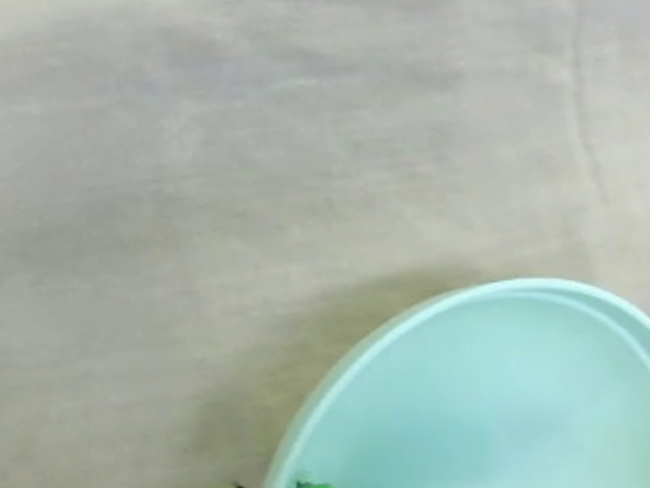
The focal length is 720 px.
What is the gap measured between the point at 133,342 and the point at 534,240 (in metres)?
0.119

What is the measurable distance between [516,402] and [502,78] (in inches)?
3.85

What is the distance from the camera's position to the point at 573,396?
169 millimetres

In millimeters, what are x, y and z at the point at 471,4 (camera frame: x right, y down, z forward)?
(46, -73, 211)

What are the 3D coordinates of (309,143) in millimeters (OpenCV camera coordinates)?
(-4, -26, 184)

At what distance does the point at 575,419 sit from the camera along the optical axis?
170 mm

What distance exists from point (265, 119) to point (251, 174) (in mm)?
15

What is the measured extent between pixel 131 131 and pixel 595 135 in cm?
14.5

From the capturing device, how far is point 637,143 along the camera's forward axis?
226 millimetres

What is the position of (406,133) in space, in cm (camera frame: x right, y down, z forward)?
(2.3, -3.0, 19.5)

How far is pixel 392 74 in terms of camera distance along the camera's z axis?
19.5 cm

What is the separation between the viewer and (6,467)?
15.0 centimetres

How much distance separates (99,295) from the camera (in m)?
0.162

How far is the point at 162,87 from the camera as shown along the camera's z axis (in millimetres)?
171

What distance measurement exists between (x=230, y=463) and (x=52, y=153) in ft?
0.285

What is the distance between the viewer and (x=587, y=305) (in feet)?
0.527

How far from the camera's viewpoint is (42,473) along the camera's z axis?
0.153 m

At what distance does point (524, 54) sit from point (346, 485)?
0.140 m
